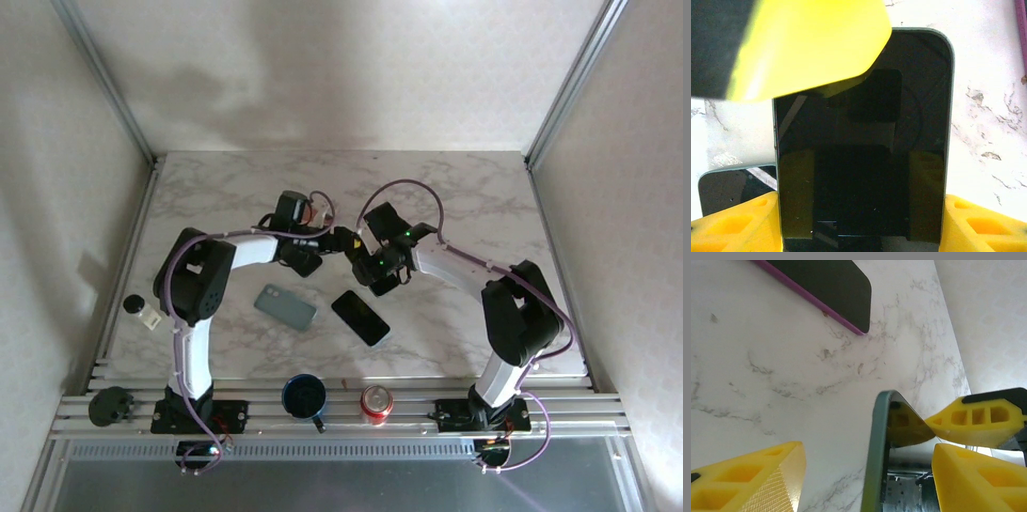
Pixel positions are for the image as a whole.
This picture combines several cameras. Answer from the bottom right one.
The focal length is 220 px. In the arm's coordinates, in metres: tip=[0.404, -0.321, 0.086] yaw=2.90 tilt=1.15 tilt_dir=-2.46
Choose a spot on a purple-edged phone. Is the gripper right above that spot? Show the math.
Purple-edged phone: at (823, 282)
Where the gripper would land: (869, 454)
Gap right in the picture ≈ 0.013 m, after correcting for the viewing angle (in raw pixels, the point is left of the landing spot)
Gap up in the picture ≈ 0.136 m
Picture right, in the arm's axes = (cos(yaw), sin(yaw)) = (cos(2.90), sin(2.90)) = (-0.971, 0.239)
Picture up, in the arm's axes = (-sin(yaw), cos(yaw)) = (-0.239, -0.971)
Move = gap right * picture right + gap up * picture up = 0.013 * (-0.971, 0.239) + 0.136 * (-0.239, -0.971) = (-0.045, -0.129) m
Goal = tip + move = (0.404, -0.321) + (-0.045, -0.129) = (0.359, -0.450) m
Length of the move = sqrt((-0.045)^2 + (-0.129)^2) = 0.137 m
Lined up (within 0.02 m)? 0.137 >= 0.02, so no
